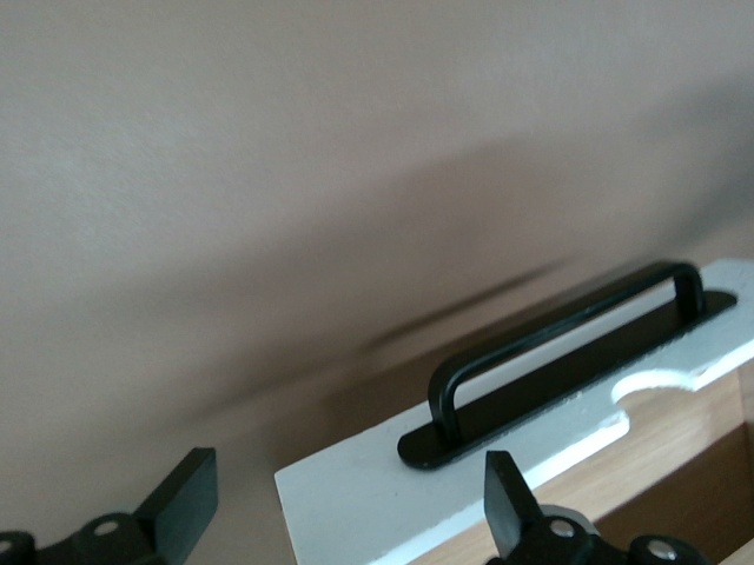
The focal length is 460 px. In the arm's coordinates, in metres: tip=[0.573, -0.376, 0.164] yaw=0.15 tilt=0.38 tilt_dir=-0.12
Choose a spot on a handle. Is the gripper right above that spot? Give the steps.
Handle: at (498, 350)
Going straight down, the gripper lands at: (279, 336)
Offset right in the picture ~ 0.082 m
Offset up in the picture ~ 0.021 m (measured parallel to the ground, though from here the point appears below the landing spot)
Picture right, in the arm's axes = (cos(yaw), sin(yaw)) = (cos(0.15), sin(0.15)) = (0.989, 0.149)
Picture up, in the arm's axes = (-sin(yaw), cos(yaw)) = (-0.149, 0.989)
Move = offset right * picture right + offset up * picture up = 0.082 * (0.989, 0.149) + 0.021 * (-0.149, 0.989) = (0.078, 0.033) m
Target = tip + move = (0.573, -0.376) + (0.078, 0.033) = (0.651, -0.343) m
Length of the move = sqrt(0.078**2 + 0.033**2) = 0.085 m
Lined up (within 0.02 m)? 0.085 >= 0.02, so no
